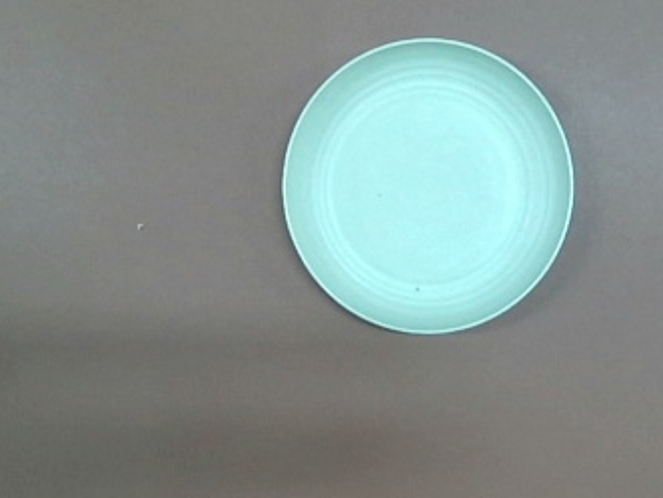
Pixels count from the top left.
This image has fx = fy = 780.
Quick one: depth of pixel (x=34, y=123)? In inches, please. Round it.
Depth: 26 inches.
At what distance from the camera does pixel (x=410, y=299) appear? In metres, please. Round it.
It's about 0.62 metres away.
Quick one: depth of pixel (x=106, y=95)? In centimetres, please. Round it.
66 centimetres, roughly.
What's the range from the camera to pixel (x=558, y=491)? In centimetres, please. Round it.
Its depth is about 61 centimetres.
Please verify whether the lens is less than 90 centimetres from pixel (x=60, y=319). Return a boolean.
True
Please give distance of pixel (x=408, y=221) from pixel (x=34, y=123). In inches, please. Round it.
Around 12 inches.
